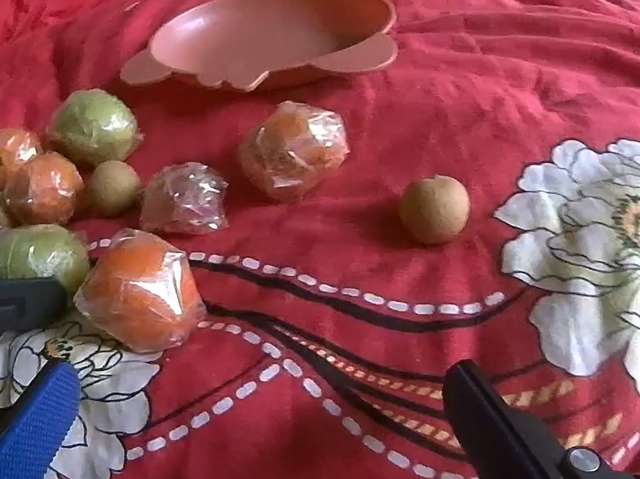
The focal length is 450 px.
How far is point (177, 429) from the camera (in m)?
0.13
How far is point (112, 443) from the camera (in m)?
0.13
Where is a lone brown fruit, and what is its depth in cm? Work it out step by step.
Location: (433, 208)
Endpoints: (424, 177), (446, 243)
Size in pixels = √((446 − 424)² + (243 − 177)²) = 70 px
True size ≈ 2.5 cm
Distance = focal length × true size ÷ size in pixels = 450 × 2.5 ÷ 70 = 16.1 cm
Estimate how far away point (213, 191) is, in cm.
18.3
